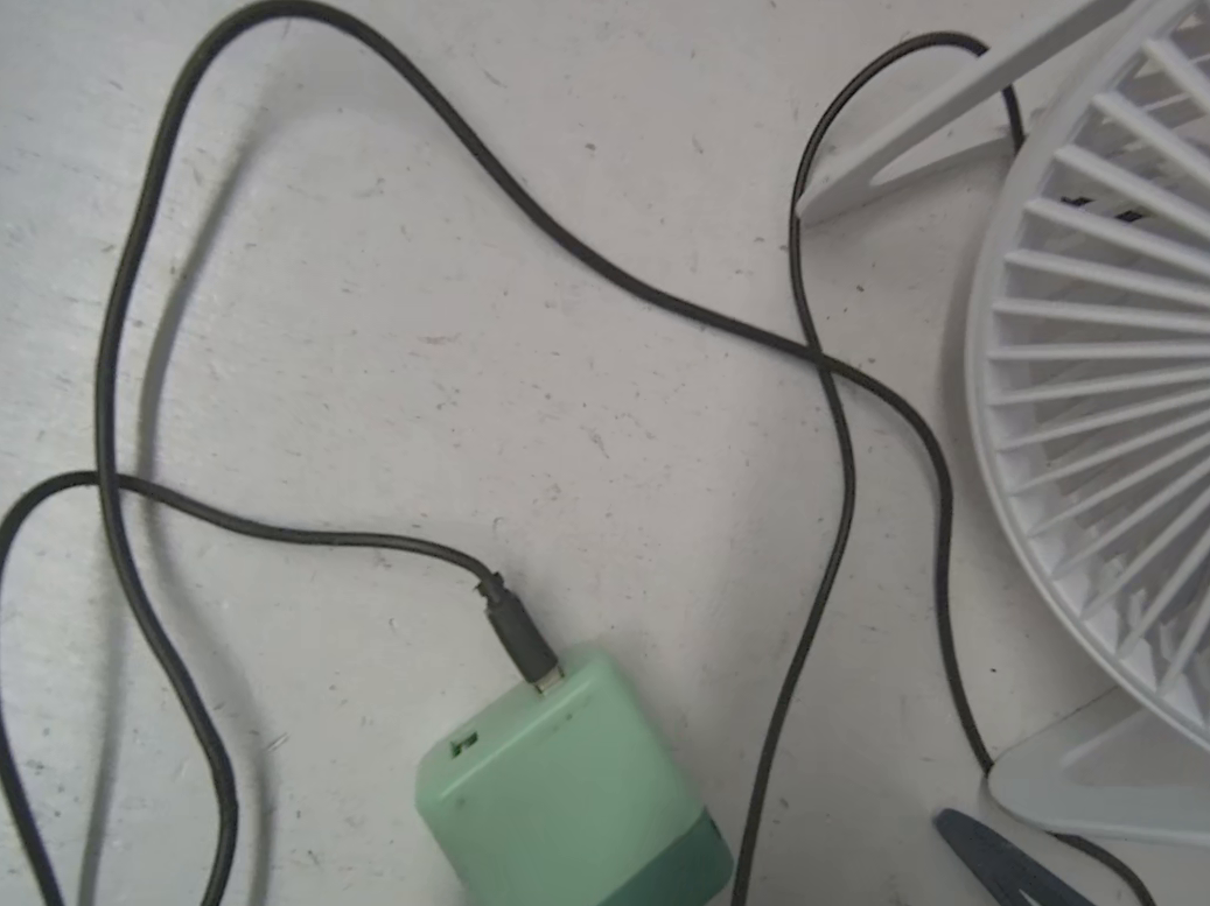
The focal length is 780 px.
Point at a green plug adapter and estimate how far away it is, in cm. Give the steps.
Pixel: (571, 823)
Opposite edges: (473, 896), (675, 767)
Span in the image = sqrt((675 - 473)**2 + (896 - 767)**2) = 240 px
Actual span ~ 4.0 cm
Depth = focal length * actual span / span in the image = 780 * 4.0 / 240 = 13.0 cm
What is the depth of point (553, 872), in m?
0.135
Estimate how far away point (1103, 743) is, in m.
0.178
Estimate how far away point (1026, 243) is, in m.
0.128
